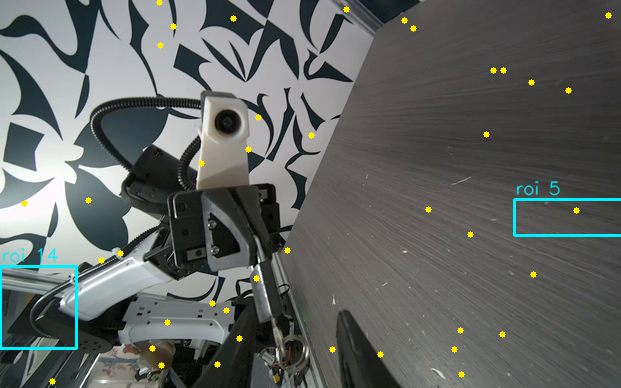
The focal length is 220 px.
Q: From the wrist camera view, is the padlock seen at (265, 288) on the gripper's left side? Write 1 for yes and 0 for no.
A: 1
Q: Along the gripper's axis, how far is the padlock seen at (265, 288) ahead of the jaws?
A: 1.1 inches
